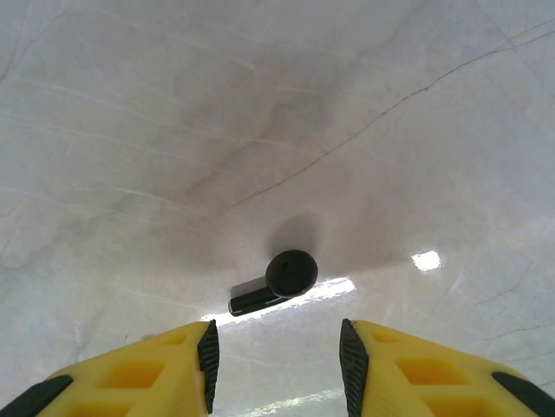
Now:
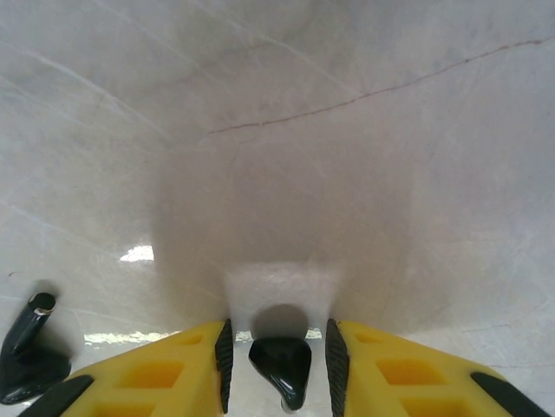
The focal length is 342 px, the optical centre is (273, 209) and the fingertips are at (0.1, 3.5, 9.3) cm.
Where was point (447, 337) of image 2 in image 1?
[462, 312]
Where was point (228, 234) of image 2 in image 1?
[263, 270]
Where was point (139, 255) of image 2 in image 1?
[208, 303]
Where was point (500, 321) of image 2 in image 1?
[502, 288]
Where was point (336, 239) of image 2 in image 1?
[341, 255]
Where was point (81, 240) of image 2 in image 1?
[168, 300]
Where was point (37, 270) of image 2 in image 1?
[143, 329]
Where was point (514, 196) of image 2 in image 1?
[462, 188]
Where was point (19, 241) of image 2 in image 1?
[128, 311]
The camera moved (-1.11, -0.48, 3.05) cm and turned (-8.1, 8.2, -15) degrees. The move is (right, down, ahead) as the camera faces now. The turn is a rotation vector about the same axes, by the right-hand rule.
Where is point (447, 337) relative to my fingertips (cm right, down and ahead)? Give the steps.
Same point in image 1: (462, 312)
Lens distortion: small
With the camera's turn undone = (462, 312) rotated by (8.1, -8.2, 15) degrees = (374, 292)
Shift in x = 374 - 447 = -73 px
Pixels from centre = 374 - 273 = 101 px
Depth = (focal length * move right - pixels from centre * move ahead) / shift = (342 * (-1.11) - 101 * 3.05) / (-73) = (-379.62 - 308.05) / (-73) = -687.67 / (-73) = 9.4 cm
Right of the camera = (x - centre x) * depth / focal length = (447 - 273) * 9.4 / 342 = 4.8 cm
Down from the camera = (y - centre y) * depth / focal length = (337 - 209) * 9.4 / 342 = 3.5 cm
From the fingertips = (right, down, depth) - fingertips = (4.8, 3.5, 9.4) - (0.1, 3.5, 9.3) = (4.7, 0.0, 0.1) cm
If I closed now, would that point be between the fingertips? maybe
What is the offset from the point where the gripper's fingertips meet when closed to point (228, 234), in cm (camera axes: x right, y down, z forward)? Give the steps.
Same point in image 1: (263, 270)
Lens distortion: small
With the camera's turn undone = (263, 270) rotated by (8.1, -8.2, 15) degrees = (205, 211)
Shift in x = 205 - 228 = -23 px
Pixels from centre = 205 - 273 = -68 px
Depth = (focal length * move right - pixels from centre * move ahead) / shift = (342 * (-1.11) - (-68) * 3.05) / (-23) = (-379.62 - (-207.4)) / (-23) = -172.22 / (-23) = 7.5 cm
Right of the camera = (x - centre x) * depth / focal length = (228 - 273) * 7.5 / 342 = -1.0 cm
Down from the camera = (y - centre y) * depth / focal length = (234 - 209) * 7.5 / 342 = 0.5 cm
From the fingertips = (right, down, depth) - fingertips = (-1.0, 0.5, 7.5) - (0.1, 3.5, 9.3) = (-1.1, -3.0, -1.8) cm
If I closed now, would that point be between the fingertips? no
